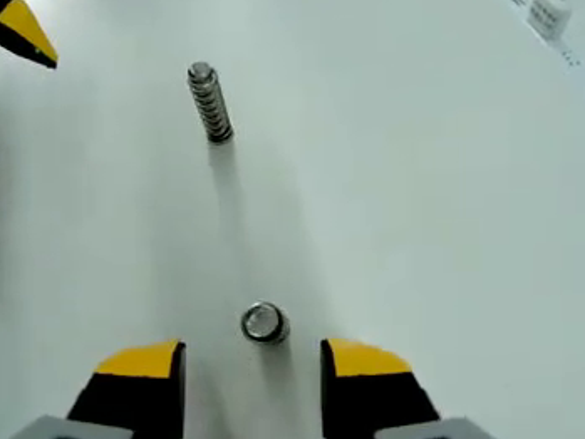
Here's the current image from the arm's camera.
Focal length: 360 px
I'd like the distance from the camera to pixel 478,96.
21.7 cm.
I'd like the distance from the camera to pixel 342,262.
18.1 cm.
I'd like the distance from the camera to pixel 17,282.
17.5 cm.
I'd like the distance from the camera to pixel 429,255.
18.1 cm.
